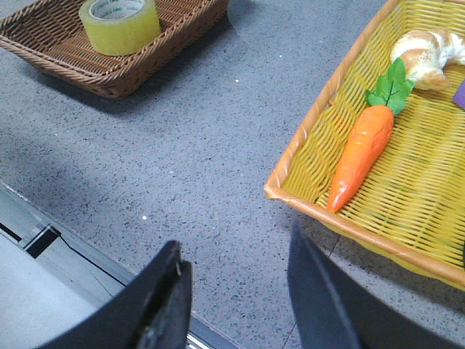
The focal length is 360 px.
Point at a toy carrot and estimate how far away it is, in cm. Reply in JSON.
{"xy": [360, 155], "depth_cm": 35.7}
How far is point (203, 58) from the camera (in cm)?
54.3
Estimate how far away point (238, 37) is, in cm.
57.6
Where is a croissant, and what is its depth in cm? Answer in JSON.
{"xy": [426, 50], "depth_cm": 42.2}
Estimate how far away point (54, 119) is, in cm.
47.4
